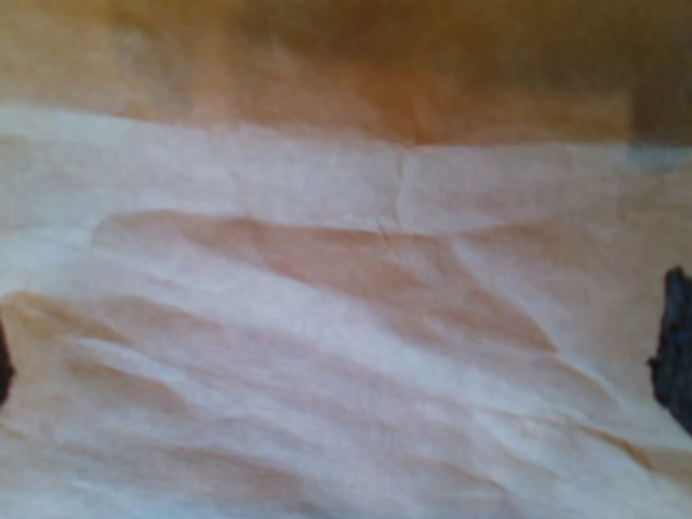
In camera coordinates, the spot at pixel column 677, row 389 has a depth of 12.5 cm.
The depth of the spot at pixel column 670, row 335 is 12.8 cm.
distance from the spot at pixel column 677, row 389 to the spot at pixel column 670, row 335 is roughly 1.0 cm
